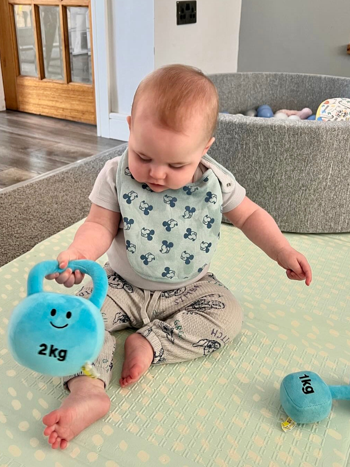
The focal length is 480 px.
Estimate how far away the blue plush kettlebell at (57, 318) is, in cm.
56.4
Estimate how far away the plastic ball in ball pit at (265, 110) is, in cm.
182.0
